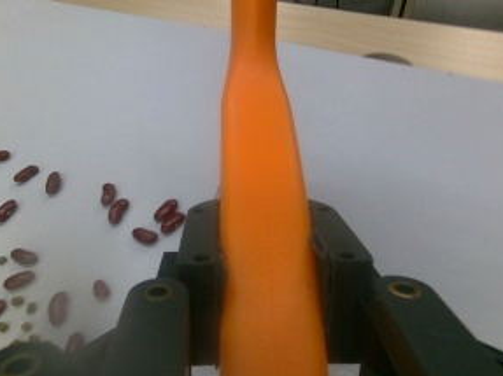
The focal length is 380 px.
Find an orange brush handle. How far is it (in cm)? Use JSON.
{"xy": [272, 347], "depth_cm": 7.4}
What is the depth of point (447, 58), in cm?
30.0
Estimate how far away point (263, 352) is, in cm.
7.3
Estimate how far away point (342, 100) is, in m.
0.26
